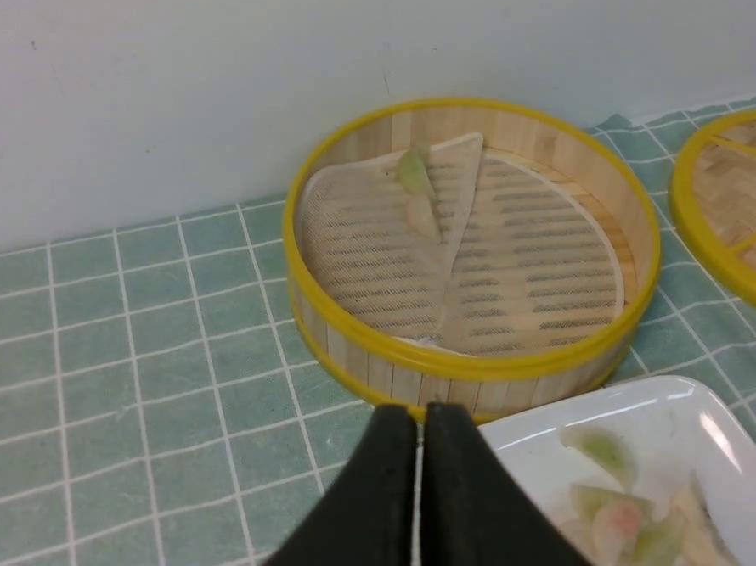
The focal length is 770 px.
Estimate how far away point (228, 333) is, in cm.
53.4
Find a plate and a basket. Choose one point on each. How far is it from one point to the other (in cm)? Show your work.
Plate: at (676, 424), depth: about 48.8 cm
Basket: at (397, 372), depth: about 46.0 cm
Difference across the image: about 18.1 cm
Depth difference = 48.8 - 46.0 = 2.8 cm
Distance = sqrt(difference across the image^2 + depth difference^2) = sqrt(18.1^2 + 2.8^2) = 18.3 cm
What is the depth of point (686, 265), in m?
0.596
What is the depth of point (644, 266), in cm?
52.0
